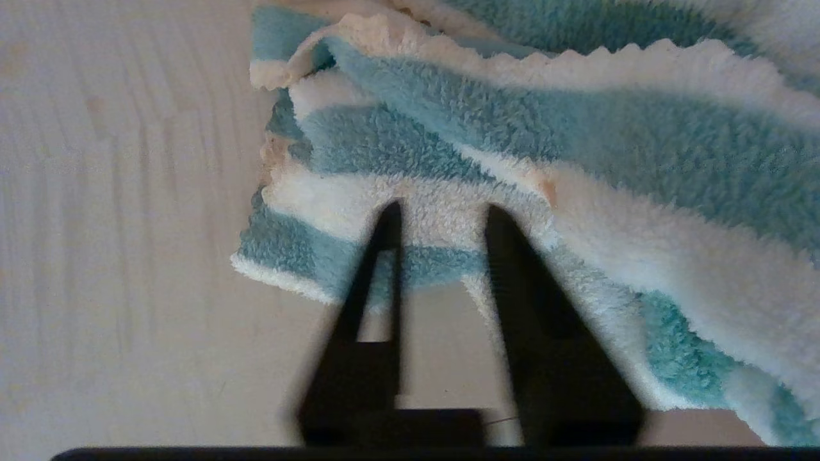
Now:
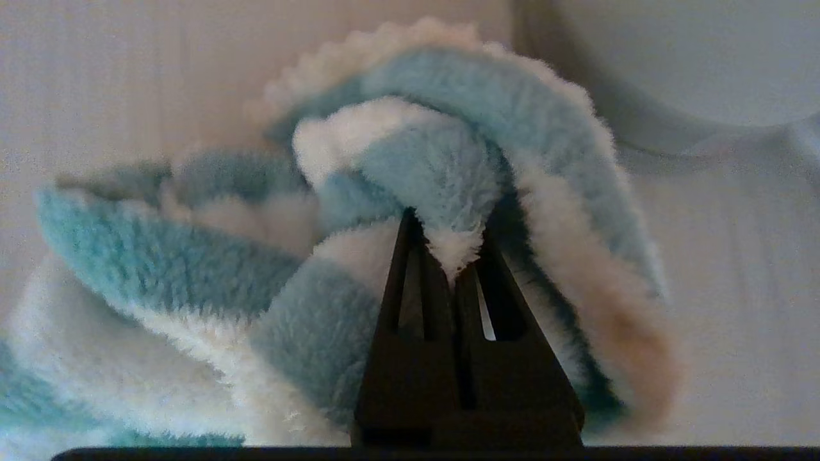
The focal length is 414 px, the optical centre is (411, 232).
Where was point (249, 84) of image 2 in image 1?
out of view
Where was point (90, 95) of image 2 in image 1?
[88, 22]
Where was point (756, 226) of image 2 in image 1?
out of view
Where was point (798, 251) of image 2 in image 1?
out of view
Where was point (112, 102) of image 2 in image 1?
[105, 23]
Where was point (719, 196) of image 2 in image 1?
out of view
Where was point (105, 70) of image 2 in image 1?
out of view
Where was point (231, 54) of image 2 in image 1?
out of view
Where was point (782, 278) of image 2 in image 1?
out of view
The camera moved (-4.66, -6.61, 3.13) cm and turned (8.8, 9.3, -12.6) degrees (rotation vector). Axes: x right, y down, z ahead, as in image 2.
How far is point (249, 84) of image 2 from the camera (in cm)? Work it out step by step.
Match in image 1: out of view, so can't triangulate
Depth by eye ≈ 21.2 cm
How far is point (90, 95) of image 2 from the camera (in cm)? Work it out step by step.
Match in image 1: (88, 22)
Lens distortion: small
Without the rotation = (88, 22) rotated by (-8.8, -9.3, 12.6) degrees = (52, -1)
Shift in y = -1 − 95 = -96 px
Pixels from centre = -1 − 232 = -233 px
Depth = (focal length × move down − pixels from centre × move ahead) ÷ shift = (414 × (-6.61) − (-233) × 3.13) ÷ (-96) = (-2736.54 − (-729.29)) ÷ (-96) = -2007.25 ÷ (-96) = 20.9 cm
